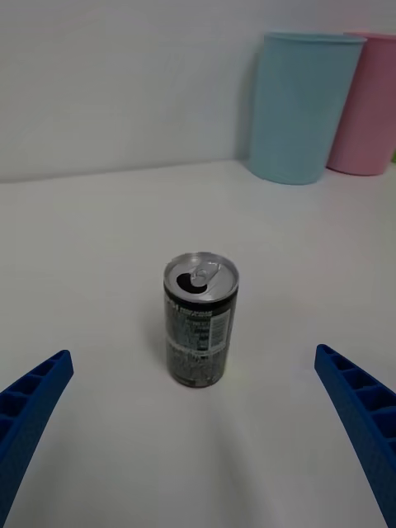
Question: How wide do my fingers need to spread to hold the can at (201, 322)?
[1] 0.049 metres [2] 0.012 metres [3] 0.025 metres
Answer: [1] 0.049 metres

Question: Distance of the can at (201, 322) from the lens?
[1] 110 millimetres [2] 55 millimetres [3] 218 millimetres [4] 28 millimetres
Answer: [3] 218 millimetres

